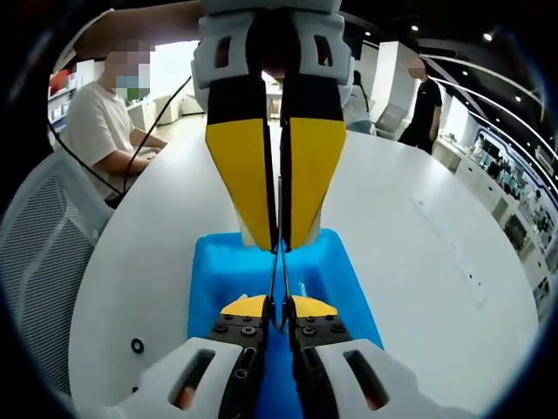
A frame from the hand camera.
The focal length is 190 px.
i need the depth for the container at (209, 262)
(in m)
It's roughly 0.145 metres from the lens.
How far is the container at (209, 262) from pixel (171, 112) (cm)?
They're about 417.3 centimetres apart.
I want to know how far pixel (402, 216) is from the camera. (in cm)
The depth is 28.0 centimetres.
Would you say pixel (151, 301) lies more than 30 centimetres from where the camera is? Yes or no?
no
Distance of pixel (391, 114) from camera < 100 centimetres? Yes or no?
no
